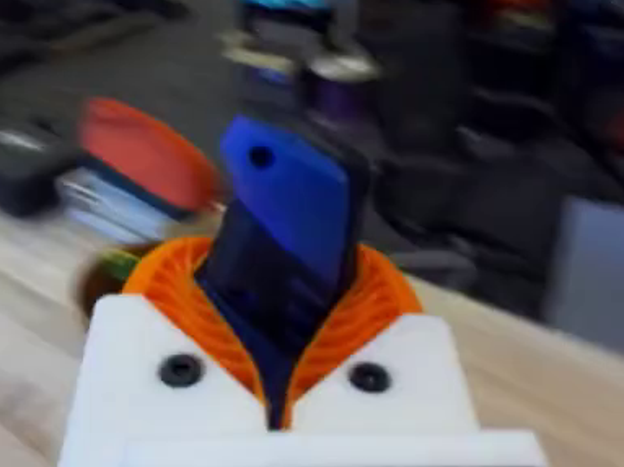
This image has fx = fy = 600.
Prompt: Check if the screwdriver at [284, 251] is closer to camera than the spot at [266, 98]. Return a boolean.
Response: True

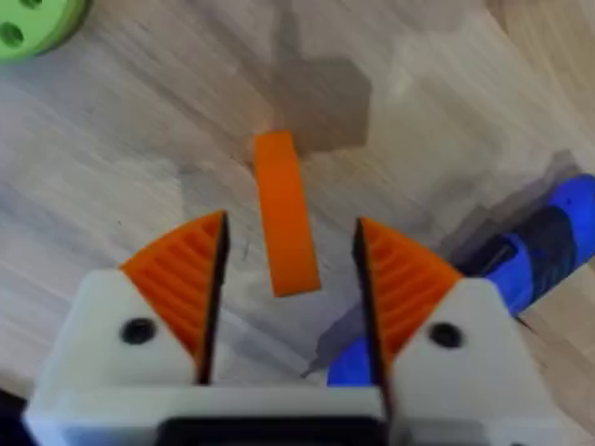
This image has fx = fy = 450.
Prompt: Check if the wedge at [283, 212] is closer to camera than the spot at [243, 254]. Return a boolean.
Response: True

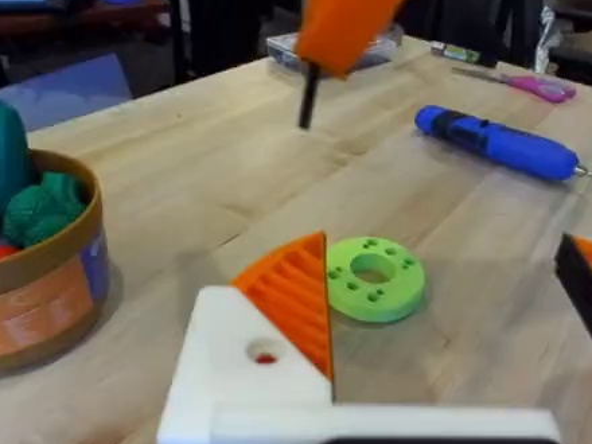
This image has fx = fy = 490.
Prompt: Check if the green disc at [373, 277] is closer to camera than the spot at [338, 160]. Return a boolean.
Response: True

